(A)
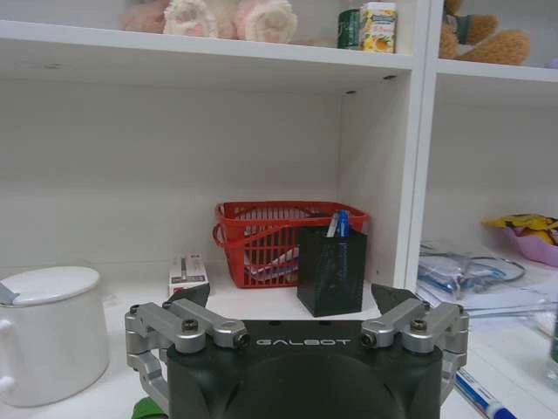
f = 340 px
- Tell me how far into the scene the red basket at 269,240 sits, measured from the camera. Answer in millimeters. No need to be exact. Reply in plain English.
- It's about 517 mm away.
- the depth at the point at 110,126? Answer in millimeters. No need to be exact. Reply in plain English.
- The camera is 604 mm from the point at 110,126.
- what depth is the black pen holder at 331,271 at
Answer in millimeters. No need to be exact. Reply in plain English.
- Close to 450 mm.
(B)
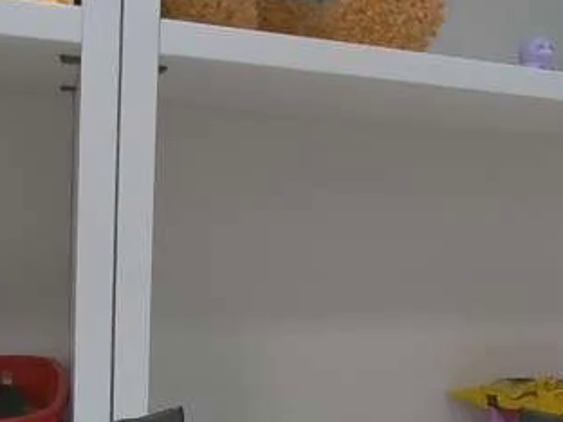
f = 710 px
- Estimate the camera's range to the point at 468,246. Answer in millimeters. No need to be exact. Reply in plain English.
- Roughly 707 mm.
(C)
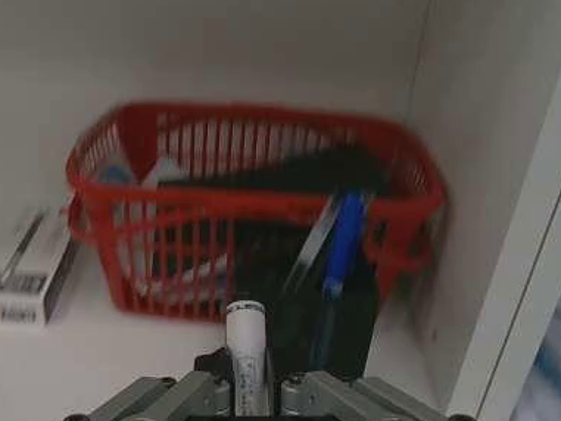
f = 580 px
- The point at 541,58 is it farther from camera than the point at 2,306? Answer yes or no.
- no
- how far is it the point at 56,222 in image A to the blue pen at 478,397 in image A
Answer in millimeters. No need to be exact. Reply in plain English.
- Roughly 671 mm in a straight line.
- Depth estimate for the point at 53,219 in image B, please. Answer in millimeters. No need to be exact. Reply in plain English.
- 588 mm.
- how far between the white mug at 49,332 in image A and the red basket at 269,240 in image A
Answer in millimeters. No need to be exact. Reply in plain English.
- Roughly 303 mm.
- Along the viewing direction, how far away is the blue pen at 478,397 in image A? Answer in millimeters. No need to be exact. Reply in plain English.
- It's 294 mm away.
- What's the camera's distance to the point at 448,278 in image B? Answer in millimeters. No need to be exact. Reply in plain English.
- About 702 mm.
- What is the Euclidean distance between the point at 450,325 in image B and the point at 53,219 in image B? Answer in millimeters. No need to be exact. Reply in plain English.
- My estimate is 392 mm.
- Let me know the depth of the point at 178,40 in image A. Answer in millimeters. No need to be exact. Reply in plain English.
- It's about 388 mm away.
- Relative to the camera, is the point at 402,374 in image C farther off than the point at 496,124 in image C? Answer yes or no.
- yes
